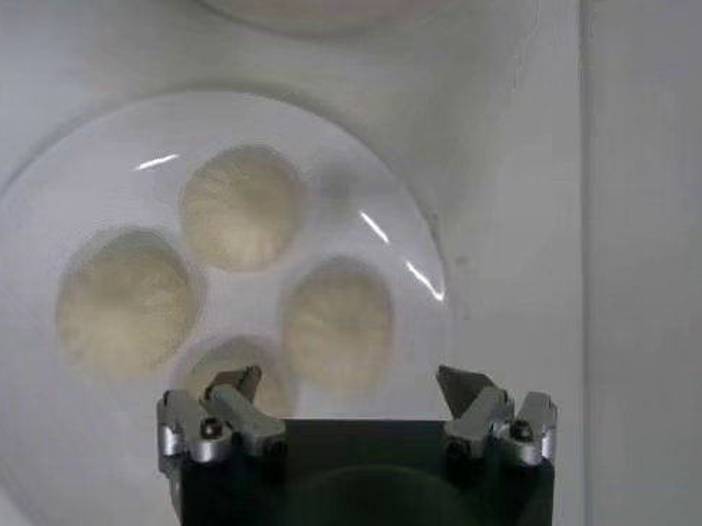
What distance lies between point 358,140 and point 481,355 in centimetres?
18.8

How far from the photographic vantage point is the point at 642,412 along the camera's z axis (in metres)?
0.399

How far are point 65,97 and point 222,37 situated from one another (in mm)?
116

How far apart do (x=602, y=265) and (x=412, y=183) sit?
18.0cm

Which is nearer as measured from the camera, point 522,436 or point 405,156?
point 522,436

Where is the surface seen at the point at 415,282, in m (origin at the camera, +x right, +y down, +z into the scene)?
(0.047, 0.014, 0.351)

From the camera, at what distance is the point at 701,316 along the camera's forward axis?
1.399ft

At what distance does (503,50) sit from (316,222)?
221 millimetres

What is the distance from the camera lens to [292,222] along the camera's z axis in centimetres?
33.4

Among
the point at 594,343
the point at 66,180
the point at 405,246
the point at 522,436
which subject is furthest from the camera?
the point at 594,343

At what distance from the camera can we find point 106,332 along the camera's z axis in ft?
0.963

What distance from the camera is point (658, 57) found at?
438 millimetres

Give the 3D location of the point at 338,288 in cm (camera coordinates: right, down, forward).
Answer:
(-1.0, 1.8, 34.0)

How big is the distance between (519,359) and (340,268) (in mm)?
161

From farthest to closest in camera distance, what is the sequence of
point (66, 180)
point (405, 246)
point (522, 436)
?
point (405, 246) → point (66, 180) → point (522, 436)

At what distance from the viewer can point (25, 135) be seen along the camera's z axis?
294 mm

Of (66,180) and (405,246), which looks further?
(405,246)

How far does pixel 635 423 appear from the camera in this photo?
0.396m

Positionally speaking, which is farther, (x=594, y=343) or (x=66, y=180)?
(x=594, y=343)

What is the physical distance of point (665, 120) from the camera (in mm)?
435

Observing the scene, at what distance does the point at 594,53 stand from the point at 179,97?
356 mm

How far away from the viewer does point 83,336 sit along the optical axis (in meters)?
0.289

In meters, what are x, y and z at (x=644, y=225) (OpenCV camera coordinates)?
(0.255, -0.033, 0.418)
